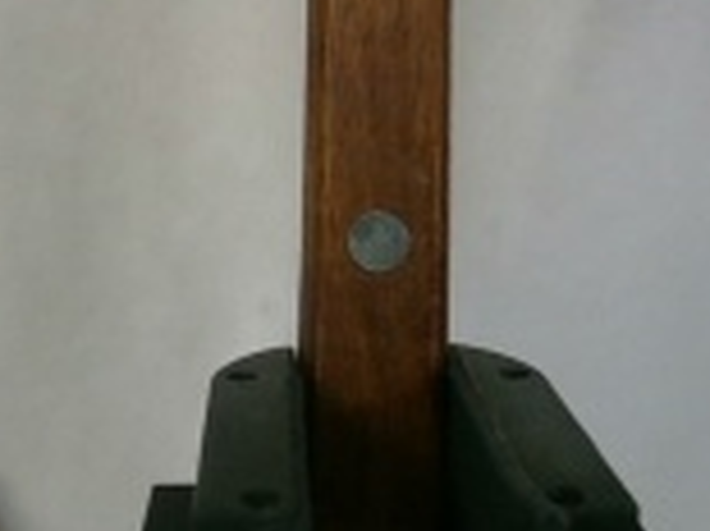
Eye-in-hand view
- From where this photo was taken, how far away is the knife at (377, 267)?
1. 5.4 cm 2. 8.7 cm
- 2
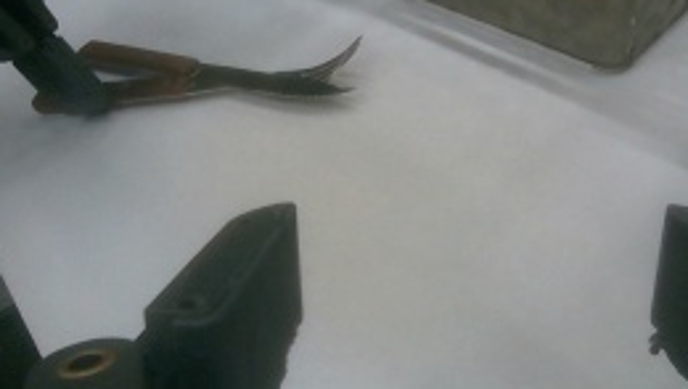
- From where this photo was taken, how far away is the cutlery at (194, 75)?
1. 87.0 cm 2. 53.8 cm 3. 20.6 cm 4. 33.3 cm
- 4
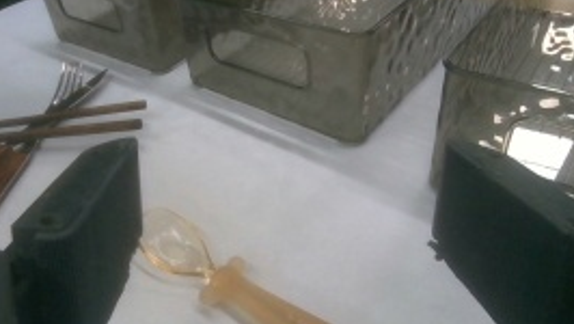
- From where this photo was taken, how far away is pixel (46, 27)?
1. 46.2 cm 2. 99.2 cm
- 1
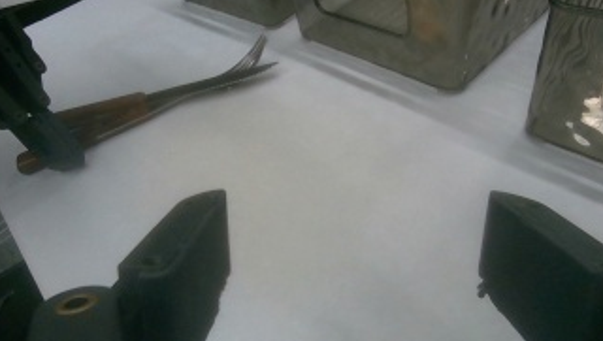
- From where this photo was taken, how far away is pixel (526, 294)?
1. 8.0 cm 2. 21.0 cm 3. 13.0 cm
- 1
